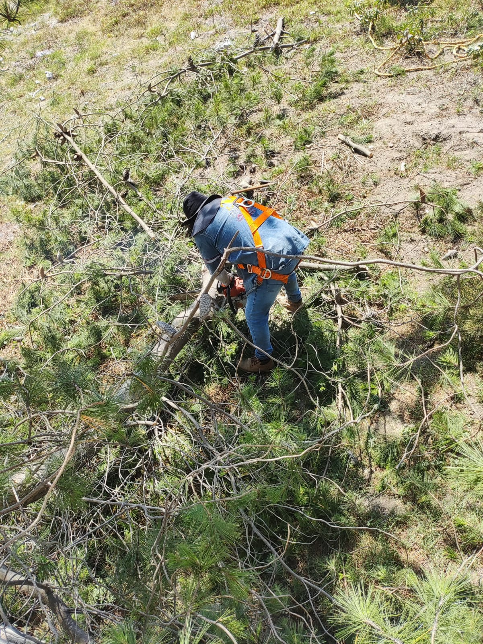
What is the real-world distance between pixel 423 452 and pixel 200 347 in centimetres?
160

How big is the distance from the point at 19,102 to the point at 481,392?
8002mm

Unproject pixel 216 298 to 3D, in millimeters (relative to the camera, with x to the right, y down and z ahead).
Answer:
(-176, -172, 3090)

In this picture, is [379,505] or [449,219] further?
[449,219]

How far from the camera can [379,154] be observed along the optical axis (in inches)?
157

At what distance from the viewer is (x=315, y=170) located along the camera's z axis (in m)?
4.05

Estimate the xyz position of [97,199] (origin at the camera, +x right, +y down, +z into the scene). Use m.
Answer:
(-1.51, -1.29, 4.51)

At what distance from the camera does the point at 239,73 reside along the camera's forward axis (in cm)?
533

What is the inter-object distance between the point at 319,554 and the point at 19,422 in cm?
166

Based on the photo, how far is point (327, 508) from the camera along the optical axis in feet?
7.53

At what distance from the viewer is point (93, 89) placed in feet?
21.6

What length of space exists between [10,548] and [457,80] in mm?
5212

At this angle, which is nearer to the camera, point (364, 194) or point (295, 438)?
point (295, 438)

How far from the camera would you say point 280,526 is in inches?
92.0

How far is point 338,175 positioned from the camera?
3947 millimetres

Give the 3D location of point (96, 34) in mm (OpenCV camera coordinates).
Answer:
(-2652, -5241, 7859)

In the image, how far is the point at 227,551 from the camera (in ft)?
5.17

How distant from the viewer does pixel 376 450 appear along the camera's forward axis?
8.18 feet

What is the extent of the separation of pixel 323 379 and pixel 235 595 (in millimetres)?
1491

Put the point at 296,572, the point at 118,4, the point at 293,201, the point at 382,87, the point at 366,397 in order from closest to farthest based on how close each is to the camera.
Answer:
1. the point at 296,572
2. the point at 366,397
3. the point at 293,201
4. the point at 382,87
5. the point at 118,4

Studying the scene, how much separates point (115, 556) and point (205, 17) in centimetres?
770

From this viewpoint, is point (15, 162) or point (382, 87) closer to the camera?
point (382, 87)

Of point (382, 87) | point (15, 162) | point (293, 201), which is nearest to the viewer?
point (293, 201)
